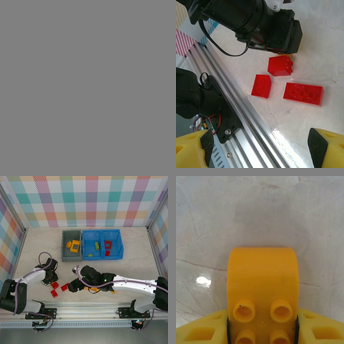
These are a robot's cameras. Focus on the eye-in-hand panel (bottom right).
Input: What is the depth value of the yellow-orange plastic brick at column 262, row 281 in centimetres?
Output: about 6.8cm
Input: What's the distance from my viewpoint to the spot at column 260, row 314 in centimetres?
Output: about 7.1cm
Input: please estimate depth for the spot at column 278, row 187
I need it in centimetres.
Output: about 8.0cm
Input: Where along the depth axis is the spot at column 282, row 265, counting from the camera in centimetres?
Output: about 7.0cm
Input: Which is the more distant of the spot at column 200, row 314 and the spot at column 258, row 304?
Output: the spot at column 200, row 314
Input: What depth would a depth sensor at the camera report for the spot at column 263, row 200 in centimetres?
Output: about 8.1cm
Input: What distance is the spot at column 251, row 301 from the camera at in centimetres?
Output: about 7.0cm
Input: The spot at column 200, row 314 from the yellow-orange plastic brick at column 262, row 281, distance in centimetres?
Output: about 5.4cm
